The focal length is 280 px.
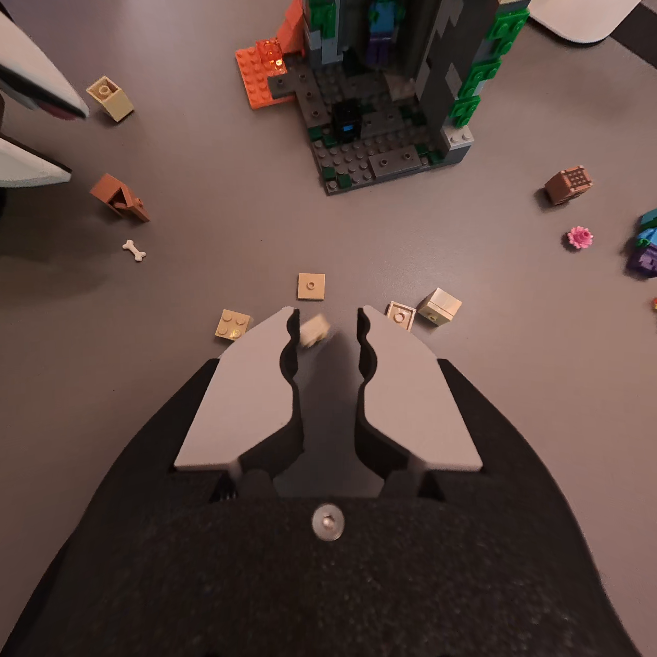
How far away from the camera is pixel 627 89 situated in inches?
8.10

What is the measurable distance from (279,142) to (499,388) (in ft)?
0.705

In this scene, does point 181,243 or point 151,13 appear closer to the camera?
point 181,243

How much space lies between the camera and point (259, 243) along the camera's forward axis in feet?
0.580

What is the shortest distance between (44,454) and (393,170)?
0.263 metres

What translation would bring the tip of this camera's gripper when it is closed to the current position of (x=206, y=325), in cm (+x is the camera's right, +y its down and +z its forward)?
(-7.4, 0.7, 2.2)

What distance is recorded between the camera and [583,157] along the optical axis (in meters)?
0.194

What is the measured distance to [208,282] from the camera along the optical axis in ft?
0.562

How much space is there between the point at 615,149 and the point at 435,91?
140 millimetres

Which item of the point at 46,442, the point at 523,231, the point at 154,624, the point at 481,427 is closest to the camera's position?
the point at 154,624

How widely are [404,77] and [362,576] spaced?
264 mm

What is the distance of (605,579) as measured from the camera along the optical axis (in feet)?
0.475

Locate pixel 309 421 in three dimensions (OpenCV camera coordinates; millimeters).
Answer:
(-11, 53, 157)

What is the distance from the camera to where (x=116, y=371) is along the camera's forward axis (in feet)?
0.524

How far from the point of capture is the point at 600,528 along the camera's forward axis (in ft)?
0.490

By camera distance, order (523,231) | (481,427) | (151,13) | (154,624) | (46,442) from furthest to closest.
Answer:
(151,13) > (523,231) > (46,442) > (481,427) > (154,624)

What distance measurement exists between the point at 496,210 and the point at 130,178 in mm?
245

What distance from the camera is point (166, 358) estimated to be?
0.162 metres

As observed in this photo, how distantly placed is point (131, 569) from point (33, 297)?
20.0 centimetres

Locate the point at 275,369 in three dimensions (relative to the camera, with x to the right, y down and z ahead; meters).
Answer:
(-0.017, 0.013, 0.089)

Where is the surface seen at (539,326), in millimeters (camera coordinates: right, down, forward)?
(130, -1, 170)

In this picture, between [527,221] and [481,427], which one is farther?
[527,221]

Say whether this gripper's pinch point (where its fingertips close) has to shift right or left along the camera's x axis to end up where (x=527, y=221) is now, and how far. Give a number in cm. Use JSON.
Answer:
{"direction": "right", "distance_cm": 13.2}

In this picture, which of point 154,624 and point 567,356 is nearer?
point 154,624

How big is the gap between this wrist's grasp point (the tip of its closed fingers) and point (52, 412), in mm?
165

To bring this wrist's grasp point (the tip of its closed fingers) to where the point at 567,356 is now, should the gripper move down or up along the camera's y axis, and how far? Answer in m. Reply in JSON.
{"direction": "down", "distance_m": 0.026}

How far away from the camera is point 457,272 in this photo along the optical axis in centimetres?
17.6
